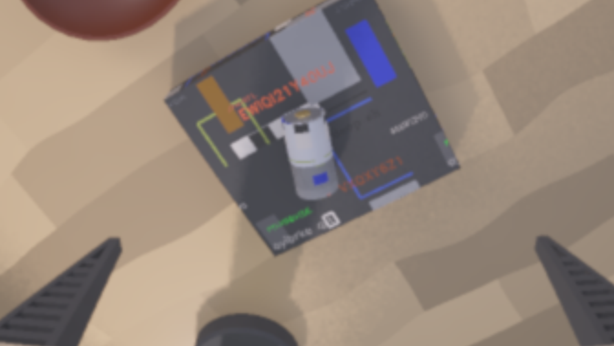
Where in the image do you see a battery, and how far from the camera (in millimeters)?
[309,152], 336 millimeters

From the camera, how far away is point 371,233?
1.368 feet

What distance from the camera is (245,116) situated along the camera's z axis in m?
0.354

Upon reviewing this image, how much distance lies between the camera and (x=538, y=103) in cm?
36.8

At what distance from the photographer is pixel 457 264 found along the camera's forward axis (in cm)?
42.9

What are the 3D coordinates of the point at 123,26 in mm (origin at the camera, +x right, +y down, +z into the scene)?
(-110, -87, 329)

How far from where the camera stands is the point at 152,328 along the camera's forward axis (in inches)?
18.32

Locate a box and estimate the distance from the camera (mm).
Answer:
(335, 79), 342 mm

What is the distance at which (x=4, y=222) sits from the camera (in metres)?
0.421

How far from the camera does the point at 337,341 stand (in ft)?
1.531

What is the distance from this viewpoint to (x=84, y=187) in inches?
15.94

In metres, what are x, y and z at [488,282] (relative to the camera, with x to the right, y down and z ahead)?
(0.143, 0.086, 0.437)
